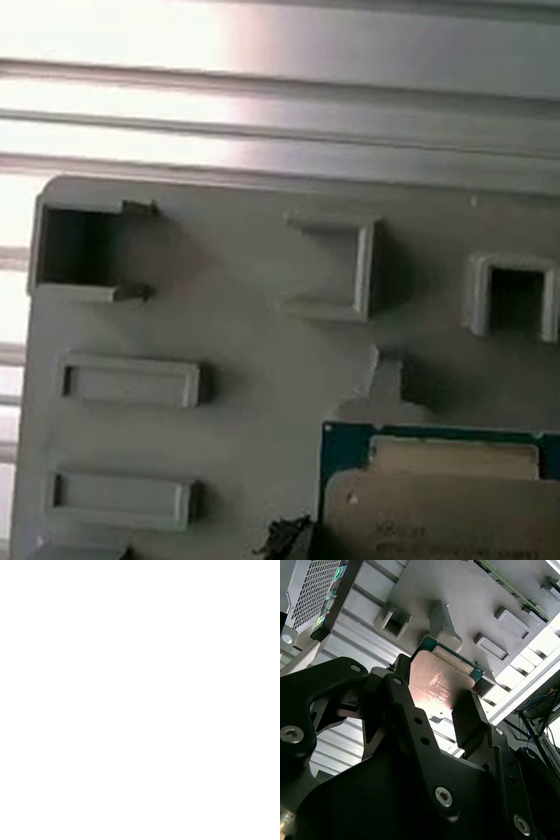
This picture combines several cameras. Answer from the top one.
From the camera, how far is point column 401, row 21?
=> 37.9 centimeters.
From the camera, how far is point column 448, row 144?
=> 37.8 centimeters.
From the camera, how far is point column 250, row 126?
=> 39.0 centimeters.
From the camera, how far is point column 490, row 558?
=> 15.4 centimeters.
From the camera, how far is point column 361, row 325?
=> 37.9 centimeters.
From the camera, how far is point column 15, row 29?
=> 40.4 centimeters.
